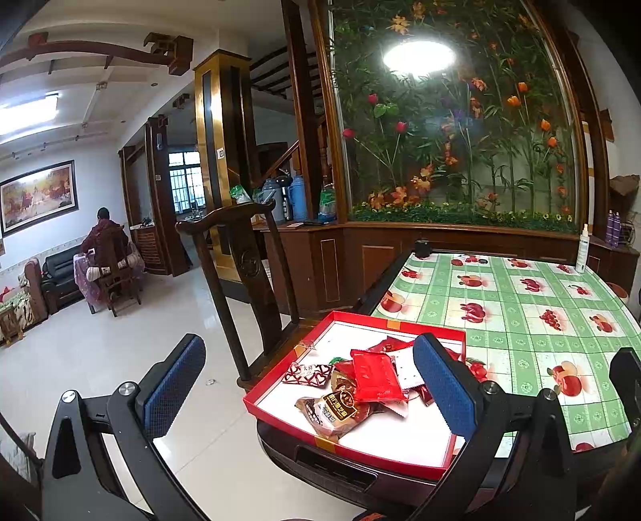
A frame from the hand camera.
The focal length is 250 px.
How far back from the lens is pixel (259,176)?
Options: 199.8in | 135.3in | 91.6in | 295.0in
91.6in

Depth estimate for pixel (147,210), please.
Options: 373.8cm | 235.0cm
373.8cm

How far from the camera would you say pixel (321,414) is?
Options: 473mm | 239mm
239mm

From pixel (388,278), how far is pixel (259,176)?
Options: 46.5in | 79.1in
79.1in

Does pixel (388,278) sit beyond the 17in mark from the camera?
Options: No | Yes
Yes

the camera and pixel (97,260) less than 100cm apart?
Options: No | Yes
No

